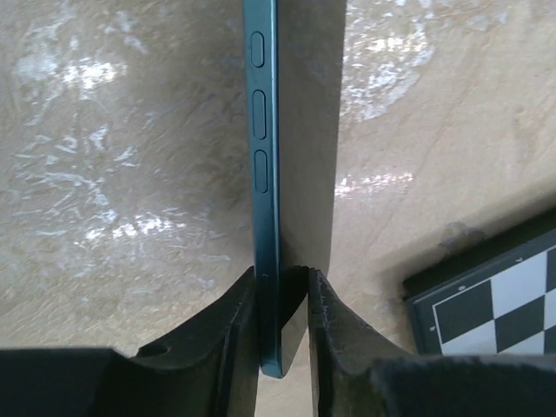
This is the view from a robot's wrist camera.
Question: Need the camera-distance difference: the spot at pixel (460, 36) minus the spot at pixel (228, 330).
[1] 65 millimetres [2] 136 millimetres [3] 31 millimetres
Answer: 1

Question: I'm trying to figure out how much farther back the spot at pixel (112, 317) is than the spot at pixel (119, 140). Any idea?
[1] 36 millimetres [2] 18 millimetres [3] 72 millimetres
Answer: 1

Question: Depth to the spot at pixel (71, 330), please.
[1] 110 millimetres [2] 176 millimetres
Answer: 2

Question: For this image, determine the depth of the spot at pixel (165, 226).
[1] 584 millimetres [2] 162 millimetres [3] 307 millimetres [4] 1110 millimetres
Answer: 2

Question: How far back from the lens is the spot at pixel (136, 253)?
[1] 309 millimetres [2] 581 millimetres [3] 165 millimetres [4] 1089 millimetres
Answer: 3

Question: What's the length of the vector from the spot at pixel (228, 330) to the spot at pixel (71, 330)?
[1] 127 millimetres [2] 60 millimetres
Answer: 1

